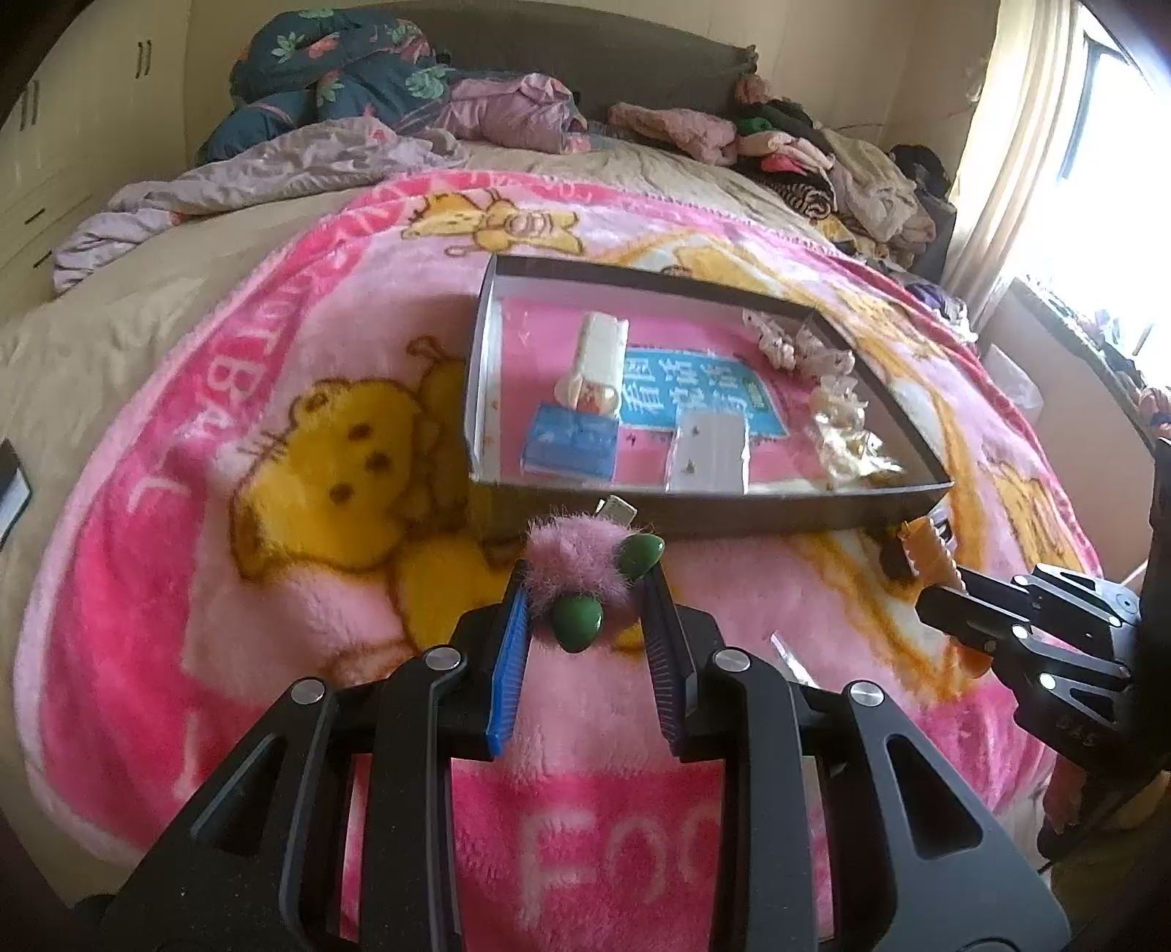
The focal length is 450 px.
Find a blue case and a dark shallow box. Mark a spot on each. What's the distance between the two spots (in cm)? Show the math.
Blue case: at (571, 444), depth ≈ 20.5 cm
Dark shallow box: at (732, 513), depth ≈ 19.7 cm
Gap across the image ≈ 8.0 cm
Depth gap = 20.5 − 19.7 = 0.8 cm
Straight-line distance = √(gap across the image² + depth gap²) = √(8.0² + 0.8²) = 8.0 cm
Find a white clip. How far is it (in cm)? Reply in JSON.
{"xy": [597, 359], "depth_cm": 22.8}
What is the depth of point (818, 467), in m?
0.27
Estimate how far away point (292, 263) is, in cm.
33.3
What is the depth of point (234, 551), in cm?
15.4
